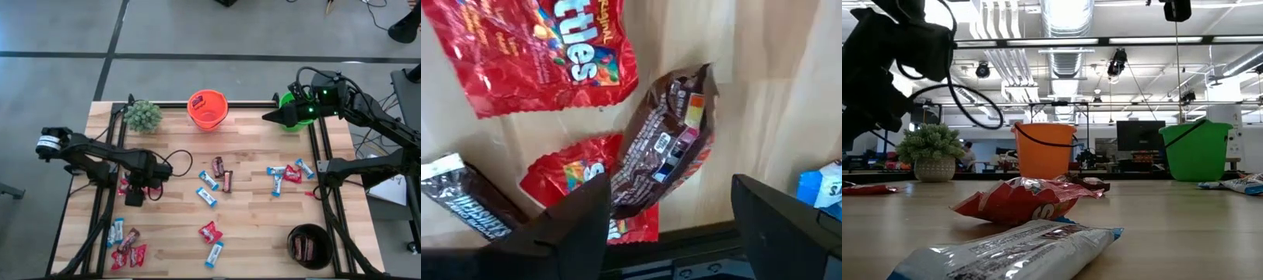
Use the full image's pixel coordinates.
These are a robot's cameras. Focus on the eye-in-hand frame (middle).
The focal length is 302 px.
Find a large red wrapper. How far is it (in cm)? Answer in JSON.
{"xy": [531, 40], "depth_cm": 11.1}
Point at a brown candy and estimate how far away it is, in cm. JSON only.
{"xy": [665, 141], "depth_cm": 12.8}
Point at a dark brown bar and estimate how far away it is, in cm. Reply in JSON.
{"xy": [463, 196], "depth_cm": 13.9}
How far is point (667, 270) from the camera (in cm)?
19.9
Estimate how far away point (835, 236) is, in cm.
6.3
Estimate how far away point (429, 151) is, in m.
0.14
